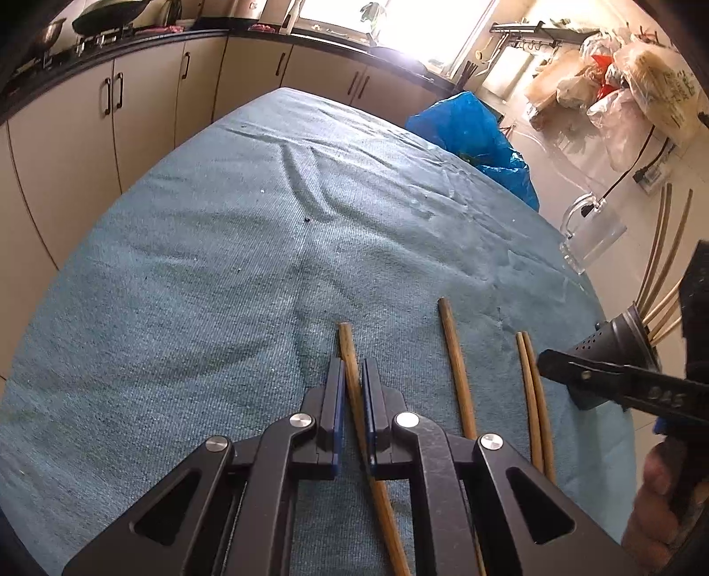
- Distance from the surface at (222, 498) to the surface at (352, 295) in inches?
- 4.9 inches
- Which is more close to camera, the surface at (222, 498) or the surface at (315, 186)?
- the surface at (222, 498)
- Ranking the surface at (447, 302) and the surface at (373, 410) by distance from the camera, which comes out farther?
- the surface at (447, 302)
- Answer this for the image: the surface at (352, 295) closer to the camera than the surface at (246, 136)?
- yes
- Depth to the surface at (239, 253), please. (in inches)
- 5.7 inches
